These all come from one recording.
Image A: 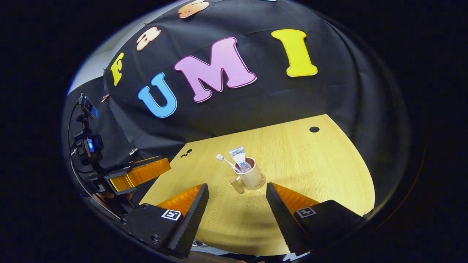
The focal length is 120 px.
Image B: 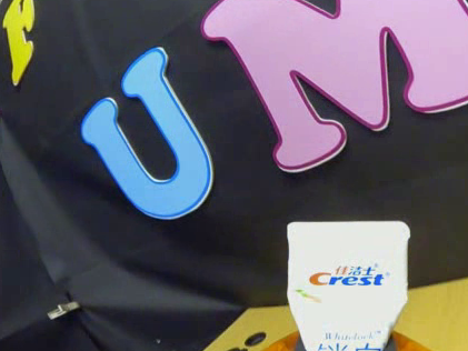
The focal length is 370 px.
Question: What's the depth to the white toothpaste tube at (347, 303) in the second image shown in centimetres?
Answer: approximately 12.0 centimeters

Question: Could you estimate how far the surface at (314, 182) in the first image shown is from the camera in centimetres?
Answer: approximately 27.5 centimeters

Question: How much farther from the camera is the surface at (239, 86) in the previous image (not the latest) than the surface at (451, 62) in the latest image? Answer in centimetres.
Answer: 20.0 centimeters

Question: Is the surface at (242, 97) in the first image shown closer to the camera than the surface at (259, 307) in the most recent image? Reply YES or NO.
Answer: YES

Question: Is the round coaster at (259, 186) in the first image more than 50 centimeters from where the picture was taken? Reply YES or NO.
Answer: NO

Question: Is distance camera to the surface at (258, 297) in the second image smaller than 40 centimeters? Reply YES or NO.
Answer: NO

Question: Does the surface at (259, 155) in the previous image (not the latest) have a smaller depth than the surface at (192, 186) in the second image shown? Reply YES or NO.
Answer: YES

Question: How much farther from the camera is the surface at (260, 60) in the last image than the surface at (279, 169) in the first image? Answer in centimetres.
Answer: 7.7 centimeters

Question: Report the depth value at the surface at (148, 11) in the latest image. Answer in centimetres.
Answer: approximately 54.4 centimeters

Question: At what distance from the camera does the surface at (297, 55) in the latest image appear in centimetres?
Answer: approximately 43.8 centimeters

